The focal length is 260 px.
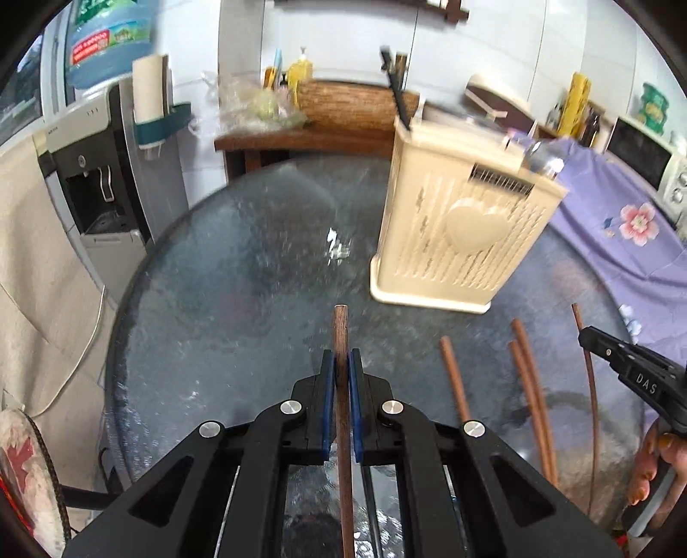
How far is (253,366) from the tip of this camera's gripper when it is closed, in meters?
0.103

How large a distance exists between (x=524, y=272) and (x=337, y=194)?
1.023ft

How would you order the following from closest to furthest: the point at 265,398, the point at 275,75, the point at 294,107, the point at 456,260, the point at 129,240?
the point at 265,398 → the point at 456,260 → the point at 129,240 → the point at 294,107 → the point at 275,75

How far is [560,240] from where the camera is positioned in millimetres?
413

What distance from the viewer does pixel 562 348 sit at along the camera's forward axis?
233 mm

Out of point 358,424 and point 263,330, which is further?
point 263,330

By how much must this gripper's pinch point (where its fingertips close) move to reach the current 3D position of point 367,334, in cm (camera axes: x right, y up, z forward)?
(2.2, -0.6, 10.0)

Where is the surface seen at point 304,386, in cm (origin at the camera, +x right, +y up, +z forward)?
(-1.4, -3.6, 9.3)

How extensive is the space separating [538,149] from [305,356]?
290mm

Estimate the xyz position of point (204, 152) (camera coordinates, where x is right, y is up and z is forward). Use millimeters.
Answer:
(-438, 430, 666)

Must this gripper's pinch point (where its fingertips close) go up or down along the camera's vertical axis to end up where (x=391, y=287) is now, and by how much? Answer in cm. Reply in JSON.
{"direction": "up", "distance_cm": 3.6}

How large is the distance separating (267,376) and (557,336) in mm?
331

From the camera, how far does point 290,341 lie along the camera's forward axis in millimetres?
219

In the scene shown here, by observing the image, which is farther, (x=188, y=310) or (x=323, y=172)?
(x=323, y=172)

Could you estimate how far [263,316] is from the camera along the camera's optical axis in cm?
23.2

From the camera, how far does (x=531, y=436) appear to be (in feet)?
0.539

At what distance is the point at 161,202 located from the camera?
0.627 meters

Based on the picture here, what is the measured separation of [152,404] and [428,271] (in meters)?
0.265

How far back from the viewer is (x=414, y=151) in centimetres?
14.5

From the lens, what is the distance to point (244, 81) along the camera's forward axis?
65.7cm

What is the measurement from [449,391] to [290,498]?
15.1cm

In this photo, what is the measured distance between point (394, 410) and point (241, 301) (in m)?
0.203

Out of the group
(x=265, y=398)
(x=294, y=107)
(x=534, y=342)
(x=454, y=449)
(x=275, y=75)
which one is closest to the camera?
(x=454, y=449)

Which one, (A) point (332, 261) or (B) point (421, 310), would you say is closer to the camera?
(B) point (421, 310)

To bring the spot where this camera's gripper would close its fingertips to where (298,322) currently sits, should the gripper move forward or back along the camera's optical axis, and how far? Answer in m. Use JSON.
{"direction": "forward", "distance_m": 0.102}

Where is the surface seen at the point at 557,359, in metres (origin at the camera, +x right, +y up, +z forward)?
(0.250, -0.082, 0.222)

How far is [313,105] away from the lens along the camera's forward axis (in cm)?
60.7
